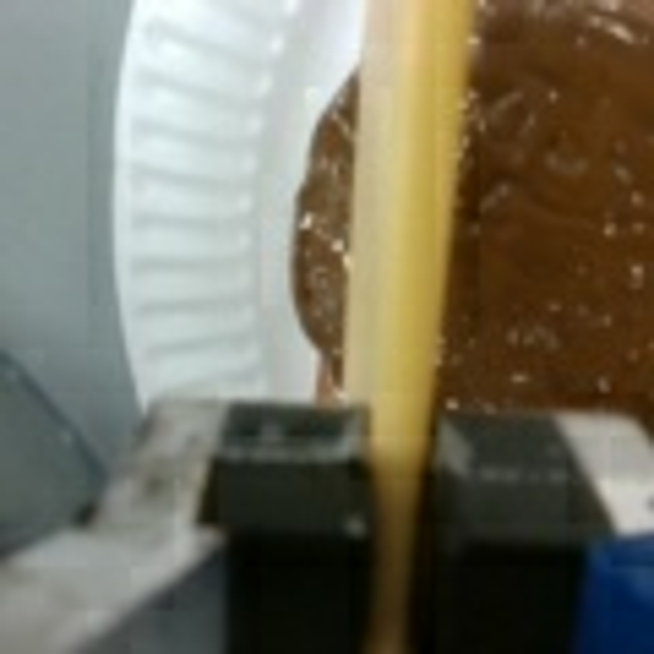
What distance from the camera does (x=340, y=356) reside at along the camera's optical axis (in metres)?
0.141

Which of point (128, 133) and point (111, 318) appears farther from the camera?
point (111, 318)

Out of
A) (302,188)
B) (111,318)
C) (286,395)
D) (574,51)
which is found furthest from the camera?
(111,318)

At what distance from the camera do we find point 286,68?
5.96 inches

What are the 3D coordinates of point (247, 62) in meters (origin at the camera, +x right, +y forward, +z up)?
(-0.019, 0.152, 0.053)

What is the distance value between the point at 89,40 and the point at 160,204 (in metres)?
0.058

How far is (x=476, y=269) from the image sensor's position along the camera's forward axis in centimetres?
12.3

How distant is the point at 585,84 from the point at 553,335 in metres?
0.034

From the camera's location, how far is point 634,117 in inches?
4.32

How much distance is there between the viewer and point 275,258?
0.537ft

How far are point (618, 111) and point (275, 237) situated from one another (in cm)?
7.3

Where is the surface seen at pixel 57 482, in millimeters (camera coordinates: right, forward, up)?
(-78, 220, -34)

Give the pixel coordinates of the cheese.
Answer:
[400,204]

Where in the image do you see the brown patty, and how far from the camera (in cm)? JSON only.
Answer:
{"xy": [547, 231], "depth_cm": 11.7}

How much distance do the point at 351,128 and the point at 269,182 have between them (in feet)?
0.107

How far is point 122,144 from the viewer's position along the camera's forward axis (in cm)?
16.5

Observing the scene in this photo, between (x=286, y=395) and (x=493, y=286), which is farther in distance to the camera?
(x=286, y=395)

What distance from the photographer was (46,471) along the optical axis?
0.221 meters

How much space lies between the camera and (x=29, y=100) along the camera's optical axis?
21.3cm
